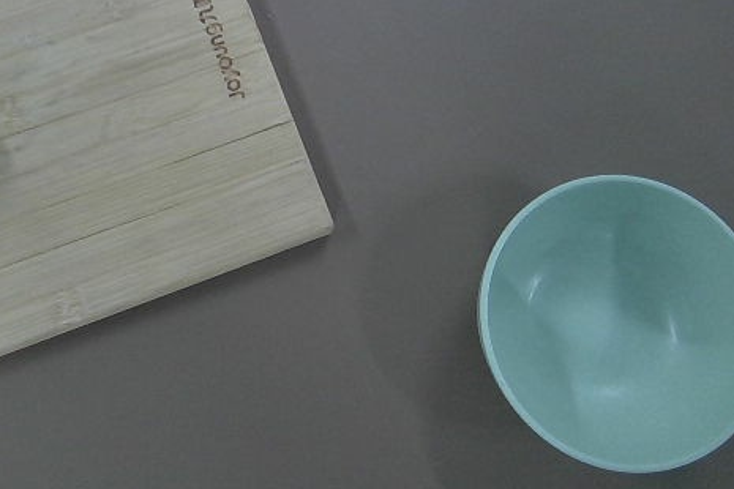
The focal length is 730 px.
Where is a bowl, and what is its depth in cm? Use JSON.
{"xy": [624, 316], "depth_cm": 39.2}
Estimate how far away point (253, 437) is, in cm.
38.1
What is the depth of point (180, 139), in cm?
39.9
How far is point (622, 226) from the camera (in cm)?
38.2
